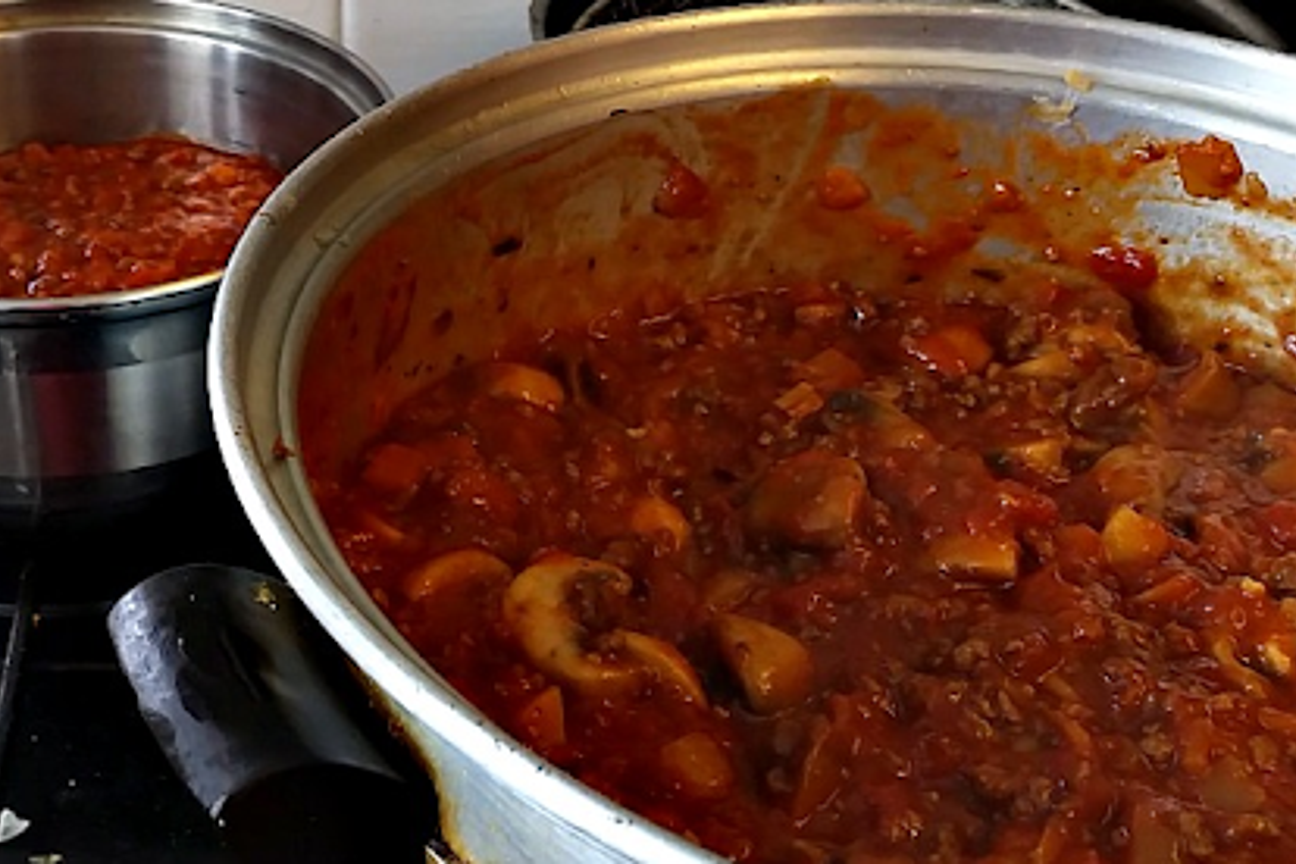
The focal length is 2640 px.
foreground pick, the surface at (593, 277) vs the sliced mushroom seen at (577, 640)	the sliced mushroom seen at (577, 640)
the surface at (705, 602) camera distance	19.4 in
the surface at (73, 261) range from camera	22.8 in
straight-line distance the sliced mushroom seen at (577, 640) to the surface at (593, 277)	4.5 in
